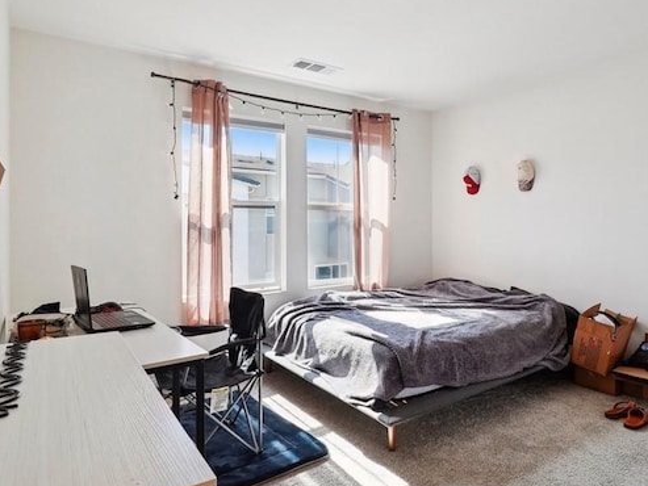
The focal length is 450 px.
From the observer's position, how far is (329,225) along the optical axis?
4554 millimetres

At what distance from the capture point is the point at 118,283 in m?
3.45

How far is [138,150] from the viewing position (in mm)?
3497

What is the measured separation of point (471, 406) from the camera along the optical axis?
9.87ft

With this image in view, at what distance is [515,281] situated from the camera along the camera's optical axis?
4220 mm

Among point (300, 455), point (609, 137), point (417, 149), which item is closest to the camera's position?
point (300, 455)

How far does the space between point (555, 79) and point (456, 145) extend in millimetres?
1228

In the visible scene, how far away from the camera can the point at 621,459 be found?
2.30m

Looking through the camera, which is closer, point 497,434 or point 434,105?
point 497,434

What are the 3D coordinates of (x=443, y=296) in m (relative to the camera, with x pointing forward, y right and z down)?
(4.18, 1.14, 0.50)

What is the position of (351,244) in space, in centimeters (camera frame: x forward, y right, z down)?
(460, 29, 2)

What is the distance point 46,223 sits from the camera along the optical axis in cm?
321

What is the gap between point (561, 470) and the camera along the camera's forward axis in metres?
2.21

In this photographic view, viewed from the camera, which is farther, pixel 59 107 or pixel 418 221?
pixel 418 221

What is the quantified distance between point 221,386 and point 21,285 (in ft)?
5.70

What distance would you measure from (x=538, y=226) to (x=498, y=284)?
72 cm

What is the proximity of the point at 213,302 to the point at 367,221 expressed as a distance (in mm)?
1730

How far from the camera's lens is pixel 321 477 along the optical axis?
2.25m

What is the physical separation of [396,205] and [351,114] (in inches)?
42.9

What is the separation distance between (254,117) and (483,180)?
2.37 meters

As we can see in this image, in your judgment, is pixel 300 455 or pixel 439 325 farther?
pixel 439 325

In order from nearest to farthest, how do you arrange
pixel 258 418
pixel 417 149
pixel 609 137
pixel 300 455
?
pixel 300 455 → pixel 258 418 → pixel 609 137 → pixel 417 149

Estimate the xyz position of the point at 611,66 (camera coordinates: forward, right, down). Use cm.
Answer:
(337, 230, -141)
